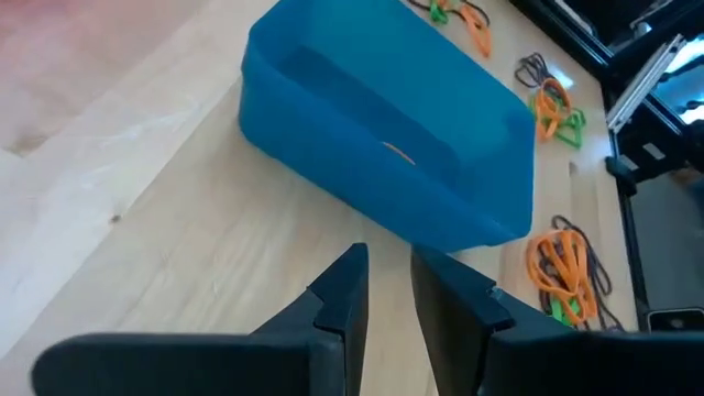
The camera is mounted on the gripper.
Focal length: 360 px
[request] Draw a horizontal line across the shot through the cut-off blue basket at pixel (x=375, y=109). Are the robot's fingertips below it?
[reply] yes
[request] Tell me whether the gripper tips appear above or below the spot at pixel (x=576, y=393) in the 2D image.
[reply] above
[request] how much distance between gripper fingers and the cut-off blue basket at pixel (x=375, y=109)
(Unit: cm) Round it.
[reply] 20
